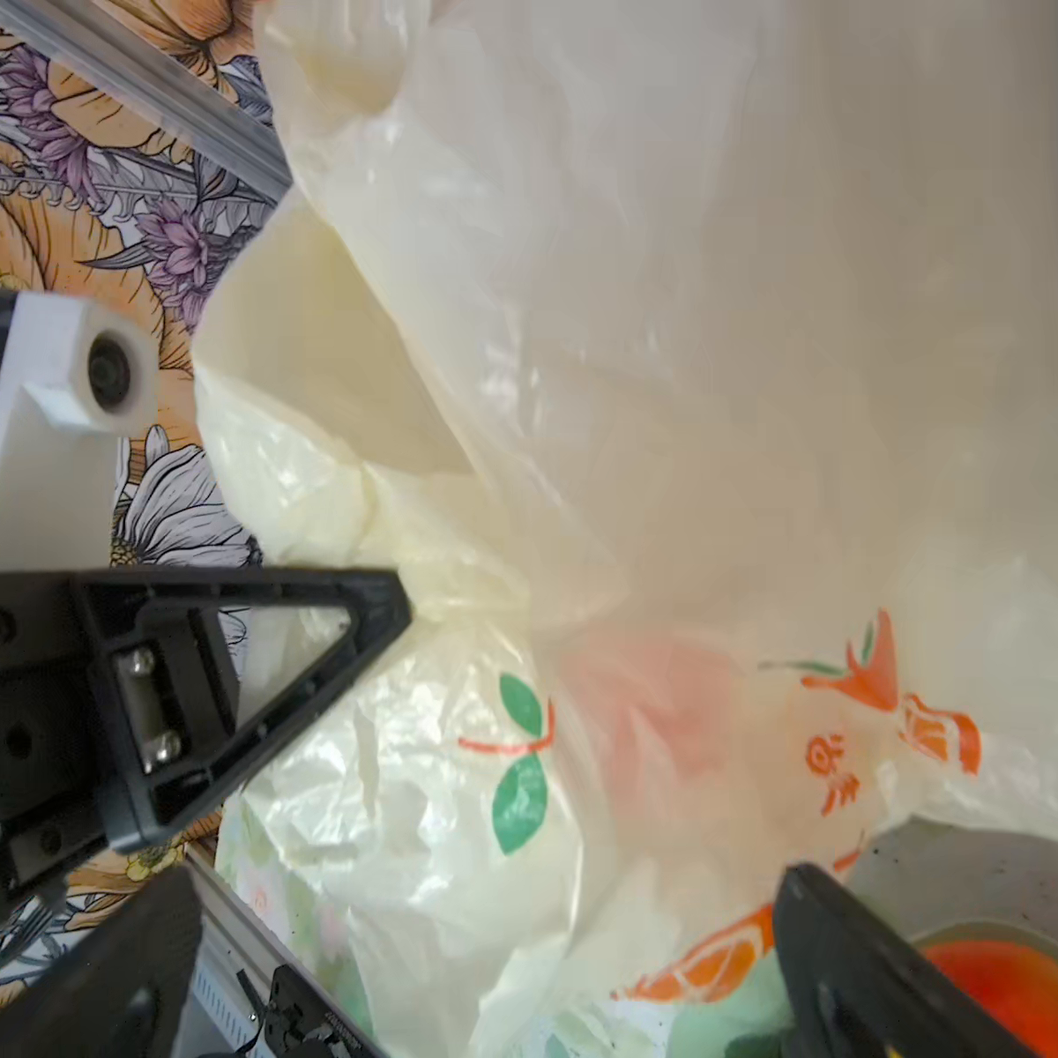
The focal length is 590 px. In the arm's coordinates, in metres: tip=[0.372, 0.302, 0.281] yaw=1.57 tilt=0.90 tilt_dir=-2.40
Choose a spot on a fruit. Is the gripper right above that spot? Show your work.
Fruit: at (1029, 994)
Spot straight below the gripper: (825, 731)
Gap right in the image: about 0.066 m
Gap up in the image: about -0.061 m
Image right, in the arm's axes = (cos(yaw), sin(yaw)) = (cos(1.57), sin(1.57)) = (0.001, 1.000)
Image up, in the arm's axes = (-sin(yaw), cos(yaw)) = (-1.000, 0.001)
Move = gap right * image right + gap up * image up = 0.066 * (0.001, 1.000) + (-0.061) * (-1.000, 0.001) = (0.061, 0.066) m
Target = tip + move = (0.372, 0.302) + (0.061, 0.066) = (0.433, 0.368) m
Distance to move = sqrt(0.061^2 + 0.066^2) = 0.090 m
Lined up (within 0.02 m)? 0.090 >= 0.02, so no
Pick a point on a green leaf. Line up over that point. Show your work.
Green leaf: at (517, 802)
Spot straight below the gripper: (825, 731)
Gap right in the image: about -0.028 m
Gap up in the image: about 0.002 m
Image right, in the arm's axes = (cos(yaw), sin(yaw)) = (cos(1.57), sin(1.57)) = (0.001, 1.000)
Image up, in the arm's axes = (-sin(yaw), cos(yaw)) = (-1.000, 0.001)
Move = gap right * image right + gap up * image up = -0.028 * (0.001, 1.000) + 0.002 * (-1.000, 0.001) = (-0.002, -0.028) m
Target = tip + move = (0.372, 0.302) + (-0.002, -0.028) = (0.370, 0.274) m
Distance to move = sqrt((-0.002)^2 + (-0.028)^2) = 0.028 m
Lined up already (within 0.02 m)? 0.028 >= 0.02, so no
